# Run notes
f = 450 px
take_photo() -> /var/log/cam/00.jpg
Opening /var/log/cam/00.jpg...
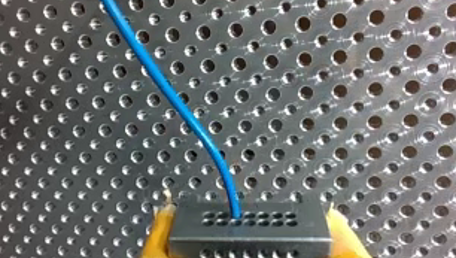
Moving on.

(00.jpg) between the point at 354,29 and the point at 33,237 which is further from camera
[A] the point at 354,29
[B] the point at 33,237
B
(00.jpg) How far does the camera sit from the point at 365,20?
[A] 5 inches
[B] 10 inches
B
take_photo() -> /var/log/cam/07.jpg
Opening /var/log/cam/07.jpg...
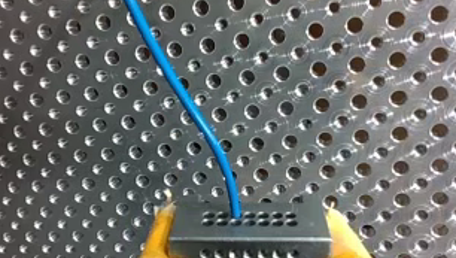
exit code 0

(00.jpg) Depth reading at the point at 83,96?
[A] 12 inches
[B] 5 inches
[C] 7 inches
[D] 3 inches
A
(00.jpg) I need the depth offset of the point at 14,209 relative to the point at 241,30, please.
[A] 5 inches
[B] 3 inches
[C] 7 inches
B
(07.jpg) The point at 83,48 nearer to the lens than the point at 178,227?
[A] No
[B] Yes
A
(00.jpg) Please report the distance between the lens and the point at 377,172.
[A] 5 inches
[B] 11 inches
B
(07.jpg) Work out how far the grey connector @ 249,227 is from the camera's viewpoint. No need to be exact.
4 inches
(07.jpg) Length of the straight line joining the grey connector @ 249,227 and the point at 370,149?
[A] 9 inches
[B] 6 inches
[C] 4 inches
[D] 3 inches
B
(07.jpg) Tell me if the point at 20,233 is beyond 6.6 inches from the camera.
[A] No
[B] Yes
B
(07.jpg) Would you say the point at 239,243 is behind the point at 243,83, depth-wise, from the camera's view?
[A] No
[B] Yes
A
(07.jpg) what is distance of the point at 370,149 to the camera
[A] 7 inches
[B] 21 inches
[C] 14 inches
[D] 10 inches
D
